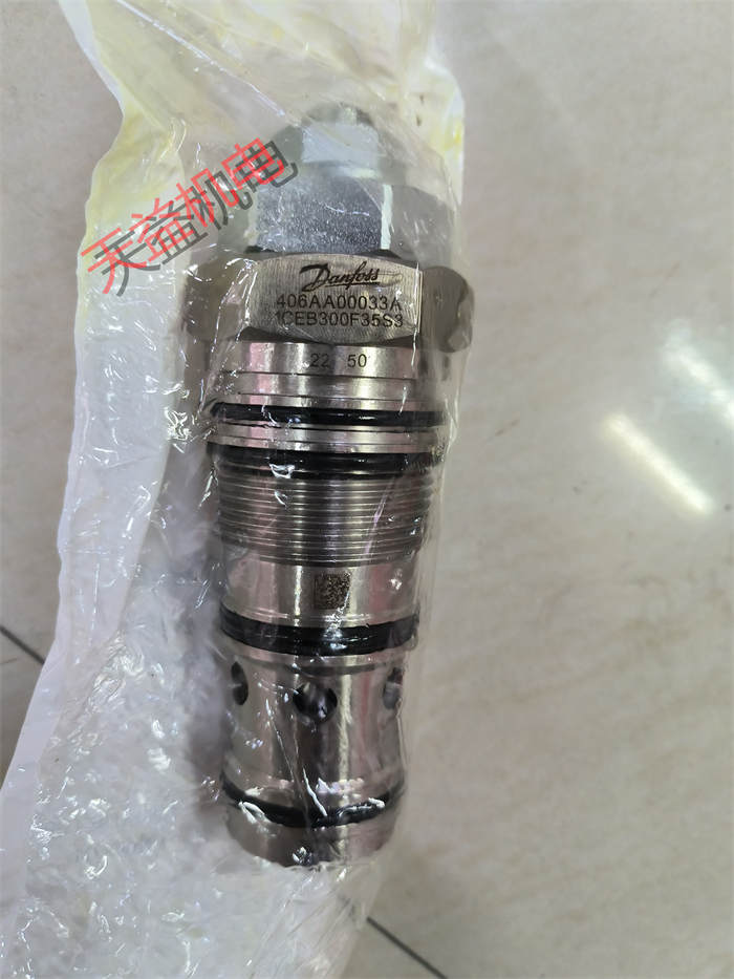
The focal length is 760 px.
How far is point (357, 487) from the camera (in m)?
0.116
